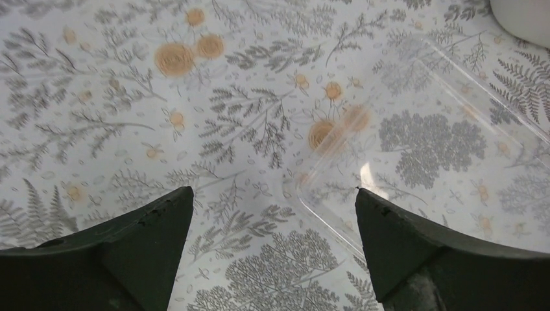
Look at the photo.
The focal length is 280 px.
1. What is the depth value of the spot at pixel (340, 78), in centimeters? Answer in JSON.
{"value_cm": 31.4}
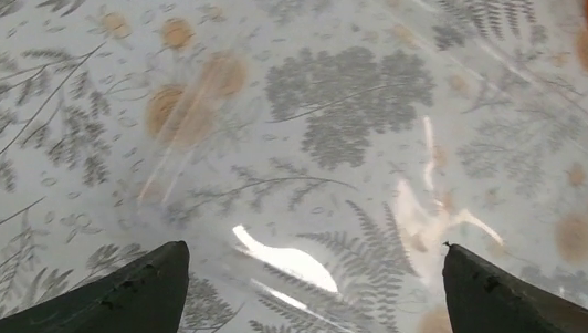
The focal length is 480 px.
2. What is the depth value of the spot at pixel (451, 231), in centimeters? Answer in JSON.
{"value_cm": 34.9}
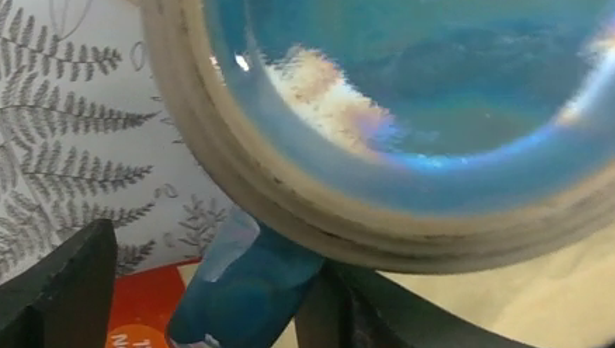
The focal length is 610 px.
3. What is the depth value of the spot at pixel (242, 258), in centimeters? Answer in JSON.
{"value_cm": 11.0}
